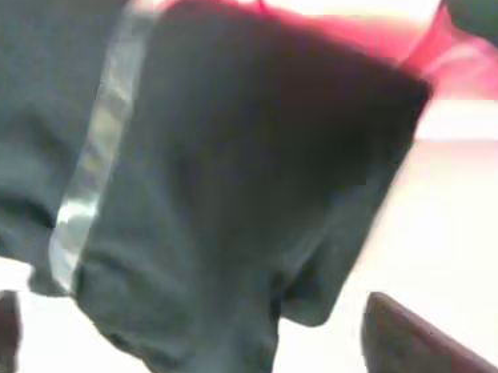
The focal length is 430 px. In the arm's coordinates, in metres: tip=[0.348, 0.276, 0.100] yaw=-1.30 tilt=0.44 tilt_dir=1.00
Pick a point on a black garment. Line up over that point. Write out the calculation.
Black garment: pixel (270, 129)
Where the gripper would land: (238, 258)
Gap right in the picture ≈ 0.010 m
Gap up in the picture ≈ 0.043 m
Picture right, in the arm's axes = (cos(yaw), sin(yaw)) = (cos(-1.30), sin(-1.30)) = (0.267, -0.964)
Picture up, in the arm's axes = (-sin(yaw), cos(yaw)) = (0.964, 0.267)
Move = gap right × picture right + gap up × picture up = 0.010 × (0.267, -0.964) + 0.043 × (0.964, 0.267) = (0.044, 0.002) m
New position = tip + move = (0.348, 0.276) + (0.044, 0.002) = (0.392, 0.278) m
Distance to move = √(0.044² + 0.002²) = 0.044 m
Lined up before the move (within 0.02 m)? 0.044 ≥ 0.02, so no
